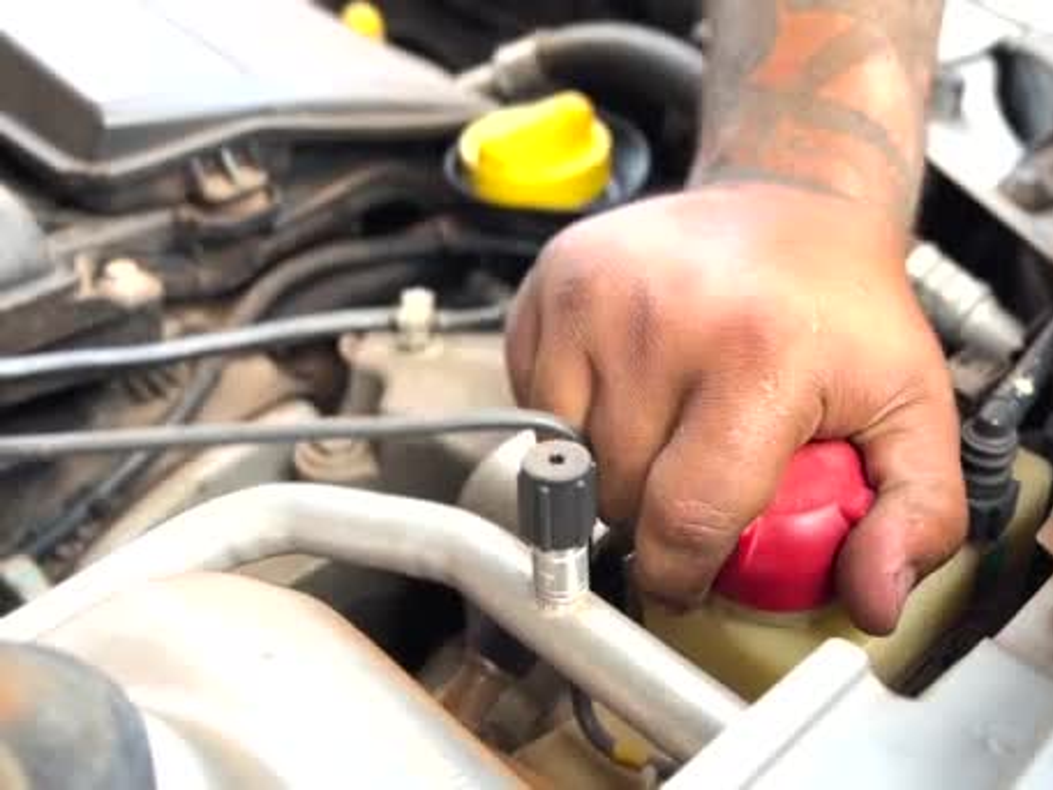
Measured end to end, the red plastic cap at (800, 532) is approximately 0.077 m.
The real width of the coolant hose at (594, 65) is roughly 0.040 m.
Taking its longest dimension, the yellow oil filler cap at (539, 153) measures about 0.083 m.
